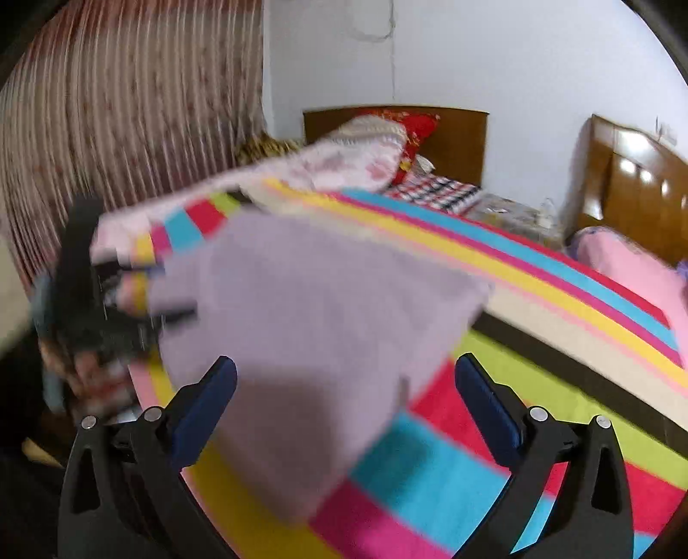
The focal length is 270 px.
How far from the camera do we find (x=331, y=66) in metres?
1.567

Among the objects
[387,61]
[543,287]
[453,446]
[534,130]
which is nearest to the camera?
[453,446]

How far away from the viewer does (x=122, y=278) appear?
0.198m

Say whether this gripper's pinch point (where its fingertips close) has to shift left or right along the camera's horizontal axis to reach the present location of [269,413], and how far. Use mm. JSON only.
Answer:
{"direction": "left", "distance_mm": 47}

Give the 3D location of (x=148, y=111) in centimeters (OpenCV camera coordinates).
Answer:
(-149.5, -131.8, 126.5)

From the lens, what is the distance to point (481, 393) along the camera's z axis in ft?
0.276

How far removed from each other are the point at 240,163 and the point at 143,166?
2.868 ft

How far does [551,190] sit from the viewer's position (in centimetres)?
110.8

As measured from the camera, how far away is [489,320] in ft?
0.839

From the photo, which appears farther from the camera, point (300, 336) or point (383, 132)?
point (383, 132)

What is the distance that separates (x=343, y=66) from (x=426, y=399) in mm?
2191

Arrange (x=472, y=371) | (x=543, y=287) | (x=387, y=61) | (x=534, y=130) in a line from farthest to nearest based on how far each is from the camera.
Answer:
1. (x=387, y=61)
2. (x=534, y=130)
3. (x=543, y=287)
4. (x=472, y=371)

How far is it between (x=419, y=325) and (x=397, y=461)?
0.102 metres

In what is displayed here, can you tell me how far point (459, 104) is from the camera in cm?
121.3

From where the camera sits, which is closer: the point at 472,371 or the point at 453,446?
the point at 472,371

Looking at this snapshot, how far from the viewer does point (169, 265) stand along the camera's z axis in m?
0.258

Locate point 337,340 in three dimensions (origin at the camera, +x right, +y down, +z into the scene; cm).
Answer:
(-0.5, 3.9, 18.4)

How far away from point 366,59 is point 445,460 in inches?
83.49

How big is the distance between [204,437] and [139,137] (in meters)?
2.266

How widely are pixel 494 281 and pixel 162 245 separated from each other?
58.6 centimetres

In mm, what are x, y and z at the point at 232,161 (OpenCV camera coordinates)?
(-1016, -1119, 2056)

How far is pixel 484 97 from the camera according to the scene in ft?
3.578

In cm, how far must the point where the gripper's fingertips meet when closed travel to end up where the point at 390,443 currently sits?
8.3

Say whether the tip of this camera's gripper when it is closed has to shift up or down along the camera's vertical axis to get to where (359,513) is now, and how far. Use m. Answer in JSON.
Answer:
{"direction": "down", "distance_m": 0.101}

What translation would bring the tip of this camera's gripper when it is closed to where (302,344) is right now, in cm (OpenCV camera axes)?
(-3.1, 0.5, 5.2)

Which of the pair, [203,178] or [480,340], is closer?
[480,340]

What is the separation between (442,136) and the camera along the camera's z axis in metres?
1.368
